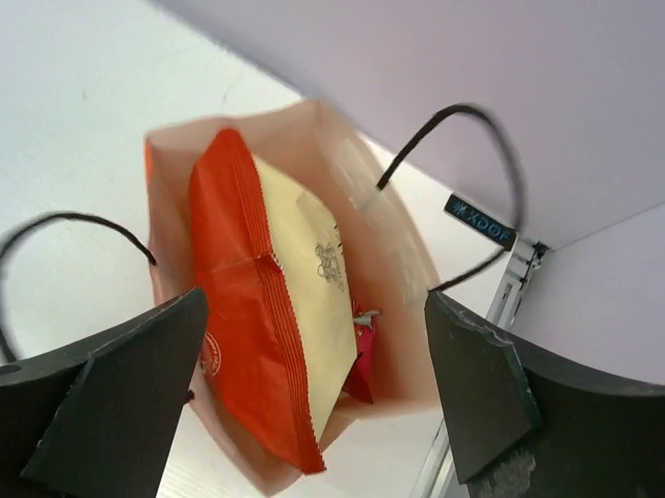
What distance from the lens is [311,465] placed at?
188 mm

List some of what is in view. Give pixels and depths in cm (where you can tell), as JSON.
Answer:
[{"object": "red-orange chip bag", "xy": [250, 323], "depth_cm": 20.4}, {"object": "small maroon wrapper", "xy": [364, 354]}]

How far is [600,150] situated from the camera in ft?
1.370

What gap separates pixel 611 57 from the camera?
0.341 m

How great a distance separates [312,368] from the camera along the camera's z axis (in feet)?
0.679

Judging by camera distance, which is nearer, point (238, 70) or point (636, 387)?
point (636, 387)

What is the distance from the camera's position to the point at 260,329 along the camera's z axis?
0.202 metres

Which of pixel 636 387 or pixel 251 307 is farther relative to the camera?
pixel 251 307

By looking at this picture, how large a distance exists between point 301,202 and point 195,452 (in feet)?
1.073

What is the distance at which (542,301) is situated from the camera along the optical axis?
540mm

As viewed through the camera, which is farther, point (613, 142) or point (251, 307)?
point (613, 142)

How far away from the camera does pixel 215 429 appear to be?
0.201m

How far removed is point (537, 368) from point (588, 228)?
523 millimetres

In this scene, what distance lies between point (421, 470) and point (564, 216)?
0.359 meters

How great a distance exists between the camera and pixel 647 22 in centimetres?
31.0

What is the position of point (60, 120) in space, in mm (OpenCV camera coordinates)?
(-340, -168, 502)

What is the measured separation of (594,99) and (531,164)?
0.353 ft

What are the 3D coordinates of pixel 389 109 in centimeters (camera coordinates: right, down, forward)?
(7.3, -18.9, 52.5)
